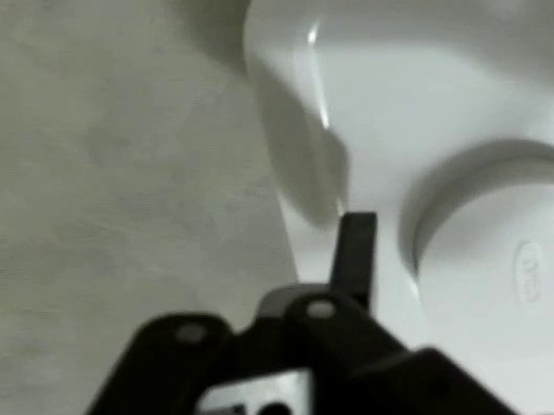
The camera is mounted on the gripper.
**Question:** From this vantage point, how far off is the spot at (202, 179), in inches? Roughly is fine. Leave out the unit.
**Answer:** 15

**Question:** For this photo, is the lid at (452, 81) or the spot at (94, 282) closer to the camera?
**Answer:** lid at (452, 81)

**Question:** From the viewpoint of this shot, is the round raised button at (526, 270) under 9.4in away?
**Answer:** Yes.

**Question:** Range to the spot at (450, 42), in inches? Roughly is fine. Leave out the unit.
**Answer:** 6

